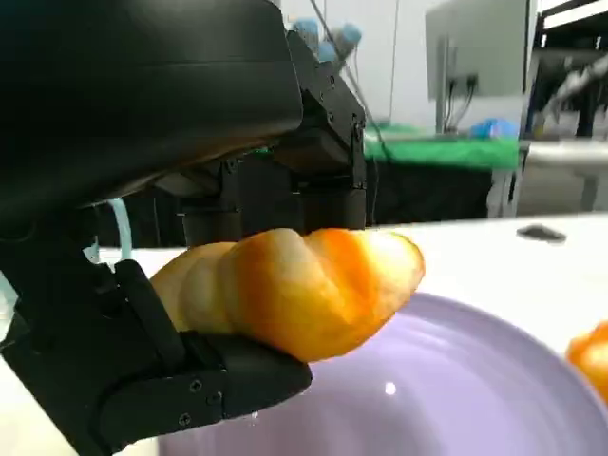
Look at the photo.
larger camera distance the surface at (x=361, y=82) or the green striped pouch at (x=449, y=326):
Green striped pouch not visible
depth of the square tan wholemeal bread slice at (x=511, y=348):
Not found
straight-line distance the surface at (x=580, y=225) to the surface at (x=397, y=18):
1.825 m
plate (x, y):
(x=446, y=389)
